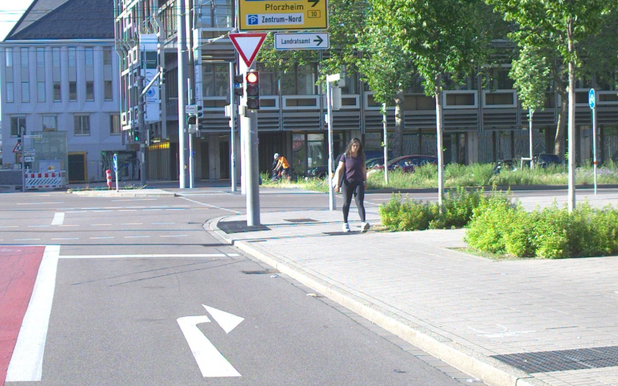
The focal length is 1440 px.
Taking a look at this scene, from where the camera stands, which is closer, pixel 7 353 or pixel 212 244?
pixel 7 353

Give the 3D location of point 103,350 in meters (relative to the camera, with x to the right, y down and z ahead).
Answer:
(-1.69, 1.29, 11.85)

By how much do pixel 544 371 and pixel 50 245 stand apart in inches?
650

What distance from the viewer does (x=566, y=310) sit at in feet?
43.3

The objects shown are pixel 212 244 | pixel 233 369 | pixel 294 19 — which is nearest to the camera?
pixel 233 369

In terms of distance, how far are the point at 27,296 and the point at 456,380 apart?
730 centimetres

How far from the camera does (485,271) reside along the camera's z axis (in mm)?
17366

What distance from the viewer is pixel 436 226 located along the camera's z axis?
85.0 ft

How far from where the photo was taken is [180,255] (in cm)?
2285

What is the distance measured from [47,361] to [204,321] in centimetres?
289

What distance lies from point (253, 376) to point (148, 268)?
396 inches

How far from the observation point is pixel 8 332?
12826mm

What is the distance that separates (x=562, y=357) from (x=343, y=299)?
5.68 m

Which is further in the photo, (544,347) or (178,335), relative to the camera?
(178,335)

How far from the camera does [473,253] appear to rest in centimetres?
2074

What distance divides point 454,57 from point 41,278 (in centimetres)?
1100

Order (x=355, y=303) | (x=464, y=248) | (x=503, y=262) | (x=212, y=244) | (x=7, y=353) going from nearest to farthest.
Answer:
(x=7, y=353)
(x=355, y=303)
(x=503, y=262)
(x=464, y=248)
(x=212, y=244)

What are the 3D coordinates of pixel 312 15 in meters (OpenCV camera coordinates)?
(0.08, -3.71, 30.37)

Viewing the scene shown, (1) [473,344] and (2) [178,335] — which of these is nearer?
(1) [473,344]

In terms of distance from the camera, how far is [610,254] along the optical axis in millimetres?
18582

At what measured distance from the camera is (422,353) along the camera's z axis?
1156 centimetres

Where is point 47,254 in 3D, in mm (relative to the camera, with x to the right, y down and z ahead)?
(-4162, 976, 22931)

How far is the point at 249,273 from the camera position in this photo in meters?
19.5
